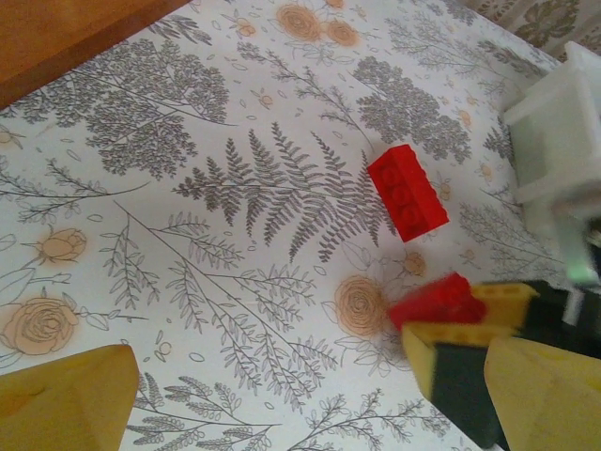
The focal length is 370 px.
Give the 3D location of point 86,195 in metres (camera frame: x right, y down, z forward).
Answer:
(-0.118, -0.016, 0.198)

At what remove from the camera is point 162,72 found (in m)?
0.241

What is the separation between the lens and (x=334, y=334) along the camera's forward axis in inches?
8.91

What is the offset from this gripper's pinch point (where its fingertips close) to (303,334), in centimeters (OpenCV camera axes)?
(-0.2, 3.0, 12.5)

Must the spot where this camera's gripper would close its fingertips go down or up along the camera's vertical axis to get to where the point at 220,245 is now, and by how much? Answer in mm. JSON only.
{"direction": "up", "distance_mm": 23}

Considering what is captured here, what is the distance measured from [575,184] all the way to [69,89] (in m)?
0.367

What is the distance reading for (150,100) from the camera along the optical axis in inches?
9.11

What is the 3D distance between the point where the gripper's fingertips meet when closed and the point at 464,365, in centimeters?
11.2

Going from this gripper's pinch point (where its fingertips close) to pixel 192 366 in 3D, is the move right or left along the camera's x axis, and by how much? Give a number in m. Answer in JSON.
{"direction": "left", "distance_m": 0.059}

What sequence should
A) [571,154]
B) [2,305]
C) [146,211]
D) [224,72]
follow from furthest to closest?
[571,154] → [224,72] → [146,211] → [2,305]

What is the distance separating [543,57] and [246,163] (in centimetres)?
44.4

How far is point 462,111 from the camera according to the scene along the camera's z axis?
35.6cm

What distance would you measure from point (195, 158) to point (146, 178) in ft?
0.107

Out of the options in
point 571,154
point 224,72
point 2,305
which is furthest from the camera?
point 571,154

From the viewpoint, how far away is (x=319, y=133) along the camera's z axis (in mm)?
276

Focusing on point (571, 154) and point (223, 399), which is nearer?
point (223, 399)

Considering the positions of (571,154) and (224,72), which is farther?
(571,154)

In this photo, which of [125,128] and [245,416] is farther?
[125,128]

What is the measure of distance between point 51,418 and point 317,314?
17.1 centimetres

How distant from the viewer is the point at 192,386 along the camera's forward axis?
187 millimetres

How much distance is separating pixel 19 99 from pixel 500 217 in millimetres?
361

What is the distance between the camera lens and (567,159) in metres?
0.304

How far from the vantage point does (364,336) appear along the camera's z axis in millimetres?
233

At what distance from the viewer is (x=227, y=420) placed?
0.615 feet

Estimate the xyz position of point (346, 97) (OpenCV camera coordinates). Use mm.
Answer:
(35, -106, 300)

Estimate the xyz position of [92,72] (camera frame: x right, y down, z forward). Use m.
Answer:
(-0.130, -0.094, 0.223)

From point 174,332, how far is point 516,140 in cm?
35.8
